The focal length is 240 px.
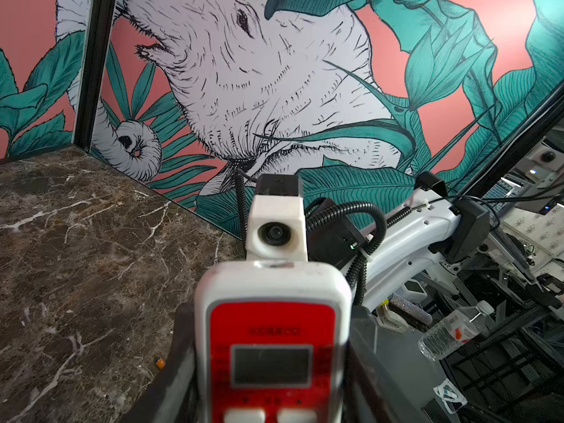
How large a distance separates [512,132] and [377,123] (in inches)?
12.26

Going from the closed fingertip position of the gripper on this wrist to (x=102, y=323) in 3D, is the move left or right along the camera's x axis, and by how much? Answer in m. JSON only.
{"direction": "left", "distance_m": 0.280}

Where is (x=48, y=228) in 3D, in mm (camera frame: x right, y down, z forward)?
(-442, 30, 426)

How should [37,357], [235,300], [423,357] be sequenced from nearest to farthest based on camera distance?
[235,300], [37,357], [423,357]

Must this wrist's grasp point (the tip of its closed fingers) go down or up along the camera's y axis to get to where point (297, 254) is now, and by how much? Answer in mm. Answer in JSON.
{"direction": "up", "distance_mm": 30}

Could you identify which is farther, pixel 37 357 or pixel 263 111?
pixel 263 111

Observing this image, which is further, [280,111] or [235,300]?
[280,111]

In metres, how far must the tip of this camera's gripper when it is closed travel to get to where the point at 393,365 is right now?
0.718

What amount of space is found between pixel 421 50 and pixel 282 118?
1.098ft

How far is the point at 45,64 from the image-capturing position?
0.495m

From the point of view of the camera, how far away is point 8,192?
1.417 ft

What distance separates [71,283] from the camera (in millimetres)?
383

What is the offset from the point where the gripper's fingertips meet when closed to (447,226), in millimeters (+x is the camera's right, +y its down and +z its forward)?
(216, -31, 221)

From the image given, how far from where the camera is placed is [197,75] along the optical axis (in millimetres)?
592

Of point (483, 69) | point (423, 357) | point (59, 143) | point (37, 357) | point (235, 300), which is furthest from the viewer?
point (423, 357)

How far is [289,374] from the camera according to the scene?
0.279 ft

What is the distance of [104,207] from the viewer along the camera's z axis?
0.531 meters

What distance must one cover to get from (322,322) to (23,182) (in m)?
0.676

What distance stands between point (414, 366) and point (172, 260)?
710mm

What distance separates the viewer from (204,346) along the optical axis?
0.263 feet

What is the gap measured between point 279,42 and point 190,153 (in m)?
0.363

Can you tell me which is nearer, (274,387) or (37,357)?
(274,387)

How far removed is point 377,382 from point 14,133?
79.8 cm

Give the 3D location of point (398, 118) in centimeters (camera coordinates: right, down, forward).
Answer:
(28.4, -21.4, 59.2)

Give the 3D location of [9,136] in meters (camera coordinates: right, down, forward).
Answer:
(-0.613, -0.157, 0.495)

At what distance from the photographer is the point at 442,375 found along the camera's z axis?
736 millimetres

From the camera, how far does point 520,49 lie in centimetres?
51.8
